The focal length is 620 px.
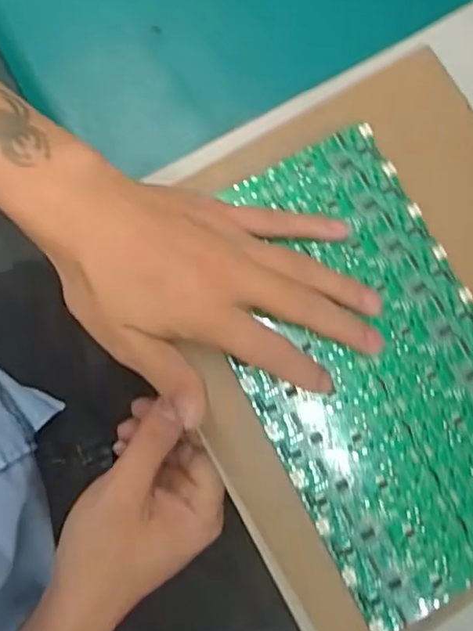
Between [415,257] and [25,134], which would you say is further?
[415,257]

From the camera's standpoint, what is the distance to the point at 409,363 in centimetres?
34.4

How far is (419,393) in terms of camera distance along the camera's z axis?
342mm

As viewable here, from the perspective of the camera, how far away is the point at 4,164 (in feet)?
0.982

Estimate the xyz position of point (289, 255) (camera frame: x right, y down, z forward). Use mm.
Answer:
(28, -32, 329)

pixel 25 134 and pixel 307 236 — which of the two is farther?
pixel 307 236

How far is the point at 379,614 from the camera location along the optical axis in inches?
12.93

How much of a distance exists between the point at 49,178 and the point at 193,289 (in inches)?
3.48

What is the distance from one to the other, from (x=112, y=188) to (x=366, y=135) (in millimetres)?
153

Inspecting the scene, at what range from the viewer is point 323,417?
1.122ft

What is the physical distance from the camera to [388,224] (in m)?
0.352

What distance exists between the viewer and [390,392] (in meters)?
0.343

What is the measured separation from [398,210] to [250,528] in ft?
0.642

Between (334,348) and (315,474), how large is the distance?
0.224ft

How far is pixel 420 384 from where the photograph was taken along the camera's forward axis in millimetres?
342

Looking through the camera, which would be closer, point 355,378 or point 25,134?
point 25,134

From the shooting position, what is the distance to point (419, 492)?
13.23 inches

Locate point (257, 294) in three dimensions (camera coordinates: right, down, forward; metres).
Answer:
(0.011, -0.011, 0.316)

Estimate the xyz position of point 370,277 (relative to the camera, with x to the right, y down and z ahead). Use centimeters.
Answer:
(7.7, -2.2, 35.0)

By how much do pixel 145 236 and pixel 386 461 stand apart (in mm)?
176

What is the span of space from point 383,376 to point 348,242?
0.257ft
